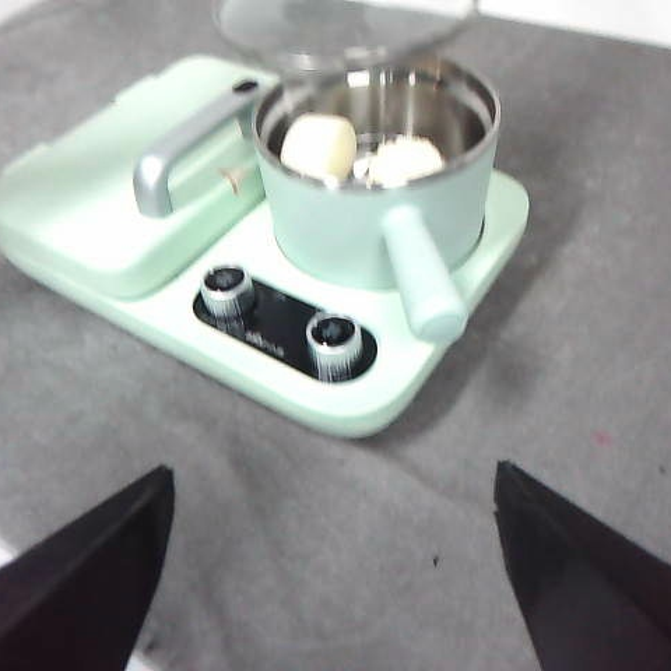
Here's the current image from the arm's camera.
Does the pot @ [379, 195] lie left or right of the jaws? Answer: right
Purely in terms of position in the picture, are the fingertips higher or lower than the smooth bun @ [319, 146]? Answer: lower
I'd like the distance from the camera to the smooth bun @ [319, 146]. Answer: 16.4 in
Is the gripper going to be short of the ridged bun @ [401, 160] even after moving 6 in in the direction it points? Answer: yes
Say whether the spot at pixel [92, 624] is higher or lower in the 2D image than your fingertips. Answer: lower
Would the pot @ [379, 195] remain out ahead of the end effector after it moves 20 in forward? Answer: no
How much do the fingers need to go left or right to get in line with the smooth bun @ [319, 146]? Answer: left: 0.4 in
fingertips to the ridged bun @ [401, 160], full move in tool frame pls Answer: right: 1.7 in; up: 1.2 in; forward: 12.4 in
